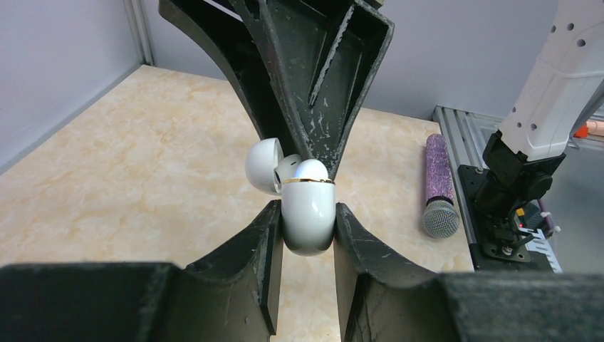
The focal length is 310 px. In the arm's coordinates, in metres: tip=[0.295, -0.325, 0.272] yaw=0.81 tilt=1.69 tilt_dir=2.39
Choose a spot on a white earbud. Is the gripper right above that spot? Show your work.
White earbud: at (285, 176)
Where the gripper would land: (307, 210)
Error right in the picture ≈ -0.011 m
Error up in the picture ≈ -0.003 m
Picture right, in the arm's axes = (cos(yaw), sin(yaw)) = (cos(0.81), sin(0.81)) = (0.689, 0.724)
Picture up, in the arm's axes = (-sin(yaw), cos(yaw)) = (-0.724, 0.689)
Move = error right · picture right + error up · picture up = -0.011 · (0.689, 0.724) + (-0.003) · (-0.724, 0.689) = (-0.005, -0.010) m
Goal = tip + move = (0.295, -0.325) + (-0.005, -0.010) = (0.290, -0.335) m
Distance to move = √((-0.005)² + (-0.010)²) = 0.011 m
Lined up (within 0.02 m)? 0.011 < 0.02, so yes
